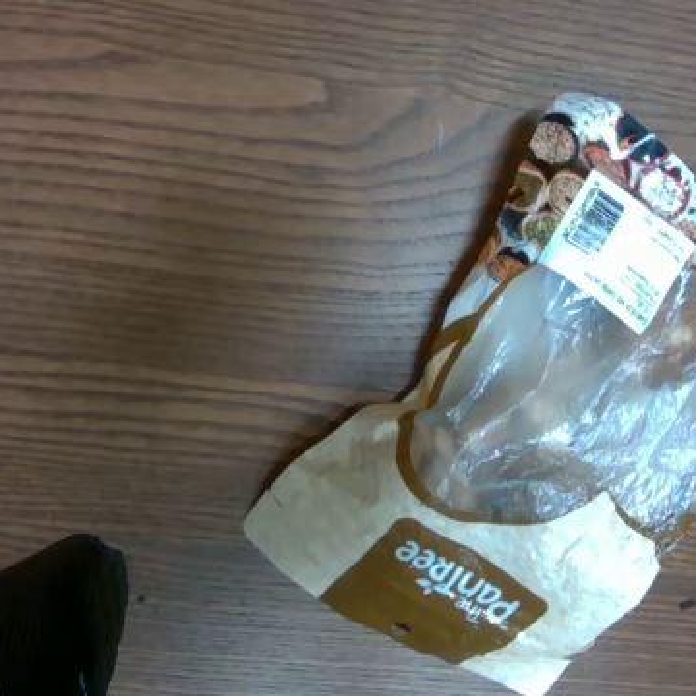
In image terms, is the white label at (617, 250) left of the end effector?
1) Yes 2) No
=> 2)
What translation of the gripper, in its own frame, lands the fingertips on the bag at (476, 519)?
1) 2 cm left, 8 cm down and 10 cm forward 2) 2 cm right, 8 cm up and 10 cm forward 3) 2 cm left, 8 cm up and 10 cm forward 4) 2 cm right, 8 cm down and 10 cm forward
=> 4)
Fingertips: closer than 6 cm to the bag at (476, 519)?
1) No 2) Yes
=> 1)
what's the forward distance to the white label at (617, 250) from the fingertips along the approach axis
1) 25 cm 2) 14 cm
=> 2)
